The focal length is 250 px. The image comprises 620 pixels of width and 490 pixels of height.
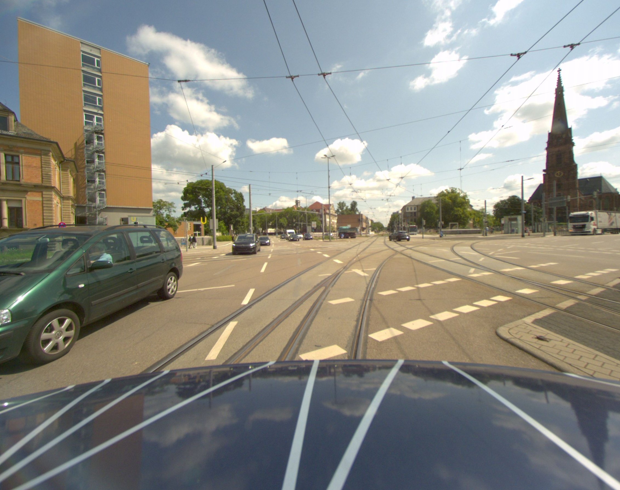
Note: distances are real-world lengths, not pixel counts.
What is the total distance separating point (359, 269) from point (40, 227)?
3084cm

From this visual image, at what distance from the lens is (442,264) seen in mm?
12413

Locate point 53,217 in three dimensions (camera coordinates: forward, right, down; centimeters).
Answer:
(2490, -2480, -268)

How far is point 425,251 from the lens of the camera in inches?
782

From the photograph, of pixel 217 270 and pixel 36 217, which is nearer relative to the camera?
pixel 217 270

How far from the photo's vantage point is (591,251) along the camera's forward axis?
16.7 m

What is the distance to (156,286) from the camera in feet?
17.9

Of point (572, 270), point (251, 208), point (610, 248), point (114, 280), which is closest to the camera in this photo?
point (114, 280)

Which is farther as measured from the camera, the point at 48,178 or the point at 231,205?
the point at 231,205

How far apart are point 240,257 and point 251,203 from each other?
1143 inches

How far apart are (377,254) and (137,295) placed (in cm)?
1532

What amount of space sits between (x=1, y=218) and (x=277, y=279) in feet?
117

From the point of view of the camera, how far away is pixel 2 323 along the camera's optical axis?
9.31ft

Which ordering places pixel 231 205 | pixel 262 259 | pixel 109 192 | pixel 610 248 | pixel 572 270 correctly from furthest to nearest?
pixel 231 205 > pixel 109 192 > pixel 610 248 > pixel 262 259 > pixel 572 270

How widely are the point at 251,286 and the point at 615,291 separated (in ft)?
33.0

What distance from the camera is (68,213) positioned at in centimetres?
3057

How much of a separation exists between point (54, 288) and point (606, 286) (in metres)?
12.3

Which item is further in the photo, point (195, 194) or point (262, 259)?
point (195, 194)

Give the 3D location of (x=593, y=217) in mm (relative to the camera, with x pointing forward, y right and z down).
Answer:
(37562, 44399, -4393)

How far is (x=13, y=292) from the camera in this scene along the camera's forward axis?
10.1 ft

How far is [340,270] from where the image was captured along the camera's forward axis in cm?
1129

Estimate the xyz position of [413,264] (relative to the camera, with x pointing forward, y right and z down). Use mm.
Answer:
(12753, 5347, 998)

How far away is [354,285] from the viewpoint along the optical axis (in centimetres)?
817
